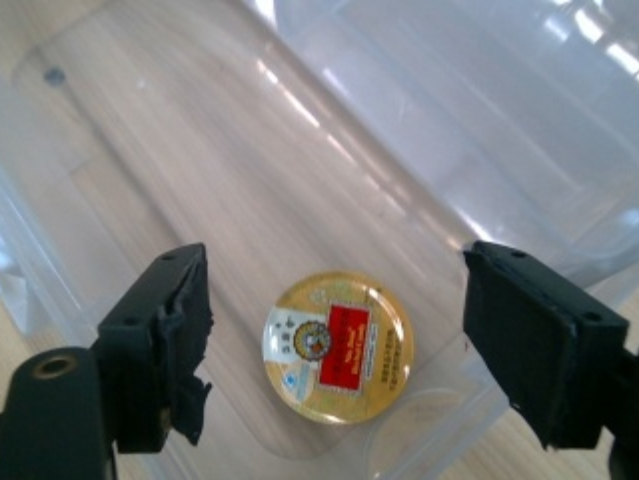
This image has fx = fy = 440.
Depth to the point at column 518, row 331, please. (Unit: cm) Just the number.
8.0
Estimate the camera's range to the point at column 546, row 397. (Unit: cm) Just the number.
7.3
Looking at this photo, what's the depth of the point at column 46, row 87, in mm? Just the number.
268
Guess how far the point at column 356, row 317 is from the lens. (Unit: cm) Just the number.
19.9
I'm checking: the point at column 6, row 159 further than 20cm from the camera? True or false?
True
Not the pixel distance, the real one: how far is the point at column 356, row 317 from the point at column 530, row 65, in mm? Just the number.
195
